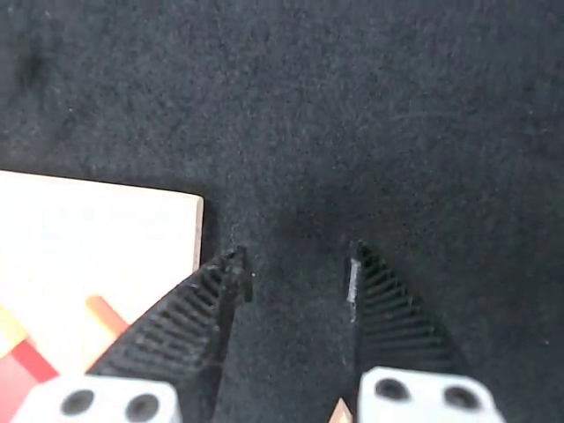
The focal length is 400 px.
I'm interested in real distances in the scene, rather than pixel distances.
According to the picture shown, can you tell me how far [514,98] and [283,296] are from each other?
0.313ft

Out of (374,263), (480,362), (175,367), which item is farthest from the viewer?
(480,362)

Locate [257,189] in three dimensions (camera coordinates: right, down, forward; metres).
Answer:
(-0.006, -0.005, 0.129)

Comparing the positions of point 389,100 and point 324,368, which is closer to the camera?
point 389,100

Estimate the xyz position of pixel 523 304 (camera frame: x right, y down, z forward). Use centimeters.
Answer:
(8.3, 3.3, 13.6)

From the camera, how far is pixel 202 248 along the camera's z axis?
13.5 centimetres

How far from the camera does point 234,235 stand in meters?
0.133

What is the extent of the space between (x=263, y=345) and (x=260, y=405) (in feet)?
0.082

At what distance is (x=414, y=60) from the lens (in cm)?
11.9

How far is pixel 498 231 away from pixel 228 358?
101mm

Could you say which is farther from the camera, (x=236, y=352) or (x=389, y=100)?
(x=236, y=352)

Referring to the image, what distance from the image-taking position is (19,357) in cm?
13.5

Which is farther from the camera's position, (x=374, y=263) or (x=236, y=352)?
(x=236, y=352)

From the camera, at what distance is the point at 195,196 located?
0.128 meters

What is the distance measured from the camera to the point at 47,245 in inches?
5.22

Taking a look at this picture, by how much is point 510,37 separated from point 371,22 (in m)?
0.041

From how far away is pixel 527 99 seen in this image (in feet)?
0.396

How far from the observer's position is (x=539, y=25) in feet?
0.381

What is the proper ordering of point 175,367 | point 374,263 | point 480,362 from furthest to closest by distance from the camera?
point 480,362, point 374,263, point 175,367

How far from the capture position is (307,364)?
0.470ft

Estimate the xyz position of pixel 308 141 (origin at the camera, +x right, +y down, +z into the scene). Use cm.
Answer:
(1.0, -2.0, 12.5)

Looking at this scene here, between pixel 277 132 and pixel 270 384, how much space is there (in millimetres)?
90

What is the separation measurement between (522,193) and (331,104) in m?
0.067
